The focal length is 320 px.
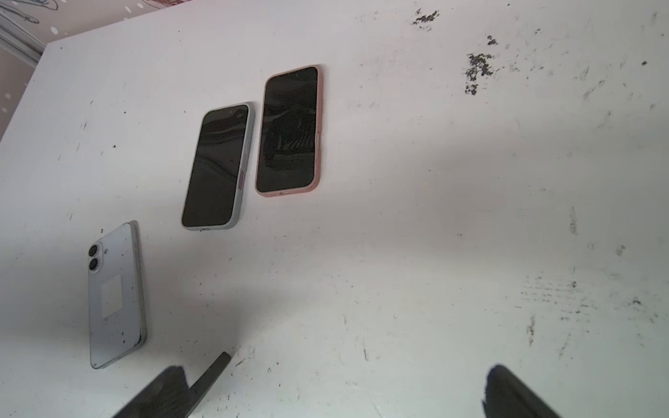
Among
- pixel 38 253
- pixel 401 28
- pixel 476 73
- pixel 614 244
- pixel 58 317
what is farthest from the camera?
pixel 38 253

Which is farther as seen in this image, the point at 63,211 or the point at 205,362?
the point at 63,211

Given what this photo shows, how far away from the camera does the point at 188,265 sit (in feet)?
1.19

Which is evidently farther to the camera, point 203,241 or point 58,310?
point 58,310

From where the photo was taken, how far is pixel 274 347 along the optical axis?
0.30 metres

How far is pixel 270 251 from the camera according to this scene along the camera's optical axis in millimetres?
333

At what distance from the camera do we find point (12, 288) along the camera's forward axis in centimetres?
45.4

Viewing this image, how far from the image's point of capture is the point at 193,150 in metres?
0.42

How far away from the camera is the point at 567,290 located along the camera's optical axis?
23.9 cm

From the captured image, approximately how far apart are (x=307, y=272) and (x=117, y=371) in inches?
9.20

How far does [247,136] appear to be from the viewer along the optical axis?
1.256 ft

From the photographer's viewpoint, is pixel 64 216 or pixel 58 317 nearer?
pixel 58 317

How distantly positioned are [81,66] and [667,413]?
0.85m

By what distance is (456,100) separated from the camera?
1.031 feet

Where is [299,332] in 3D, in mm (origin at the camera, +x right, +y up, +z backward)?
(-31, -104, -297)

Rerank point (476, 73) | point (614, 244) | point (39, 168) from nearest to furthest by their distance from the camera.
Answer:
point (614, 244) → point (476, 73) → point (39, 168)

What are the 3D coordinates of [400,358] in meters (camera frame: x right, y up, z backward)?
(0.053, -0.111, -0.263)

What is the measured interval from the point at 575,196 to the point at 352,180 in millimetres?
188

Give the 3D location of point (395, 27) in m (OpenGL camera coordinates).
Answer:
(0.071, 0.197, -0.368)

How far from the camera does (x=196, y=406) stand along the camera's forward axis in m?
0.31

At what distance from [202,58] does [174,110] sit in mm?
85

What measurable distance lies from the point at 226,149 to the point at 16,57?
2.147 ft

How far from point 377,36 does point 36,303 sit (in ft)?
1.76
